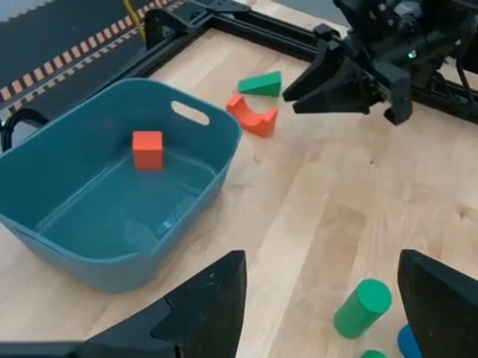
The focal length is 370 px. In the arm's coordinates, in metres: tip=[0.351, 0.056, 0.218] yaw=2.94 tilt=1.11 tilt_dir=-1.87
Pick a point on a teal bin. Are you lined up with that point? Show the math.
Teal bin: at (100, 215)
Spot straight below the gripper: below the image
Offset right in the image ≈ -0.154 m
Offset up in the image ≈ 0.177 m
Image right, in the arm's axes = (cos(yaw), sin(yaw)) = (cos(2.94), sin(2.94)) = (-0.980, 0.200)
Image up, in the arm's axes = (-sin(yaw), cos(yaw)) = (-0.200, -0.980)
Move = offset right · image right + offset up · image up = -0.154 · (-0.980, 0.200) + 0.177 · (-0.200, -0.980) = (0.116, -0.204) m
New position = tip + move = (0.351, 0.056) + (0.116, -0.204) = (0.467, -0.148) m
Length of the move = √(0.116² + (-0.204)²) = 0.235 m
Lined up (within 0.02 m)? 0.235 ≥ 0.02, so no
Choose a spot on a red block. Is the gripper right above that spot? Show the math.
Red block: at (145, 137)
Spot straight below the gripper: below the image
Offset right in the image ≈ -0.131 m
Offset up in the image ≈ 0.263 m
Image right, in the arm's axes = (cos(yaw), sin(yaw)) = (cos(2.94), sin(2.94)) = (-0.980, 0.200)
Image up, in the arm's axes = (-sin(yaw), cos(yaw)) = (-0.200, -0.980)
Move = offset right · image right + offset up · image up = -0.131 · (-0.980, 0.200) + 0.263 · (-0.200, -0.980) = (0.076, -0.284) m
New position = tip + move = (0.351, 0.056) + (0.076, -0.284) = (0.427, -0.228) m
Length of the move = √(0.076² + (-0.284)²) = 0.294 m
Lined up (within 0.02 m)? 0.294 ≥ 0.02, so no
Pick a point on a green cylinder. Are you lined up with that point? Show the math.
Green cylinder: at (368, 301)
Spot straight below the gripper: below the image
Offset right in the image ≈ 0.085 m
Offset up in the image ≈ 0.082 m
Image right, in the arm's axes = (cos(yaw), sin(yaw)) = (cos(2.94), sin(2.94)) = (-0.980, 0.200)
Image up, in the arm's axes = (-sin(yaw), cos(yaw)) = (-0.200, -0.980)
Move = offset right · image right + offset up · image up = 0.085 · (-0.980, 0.200) + 0.082 · (-0.200, -0.980) = (-0.100, -0.063) m
New position = tip + move = (0.351, 0.056) + (-0.100, -0.063) = (0.251, -0.007) m
Length of the move = √((-0.100)² + (-0.063)²) = 0.118 m
Lined up (within 0.02 m)? 0.118 ≥ 0.02, so no
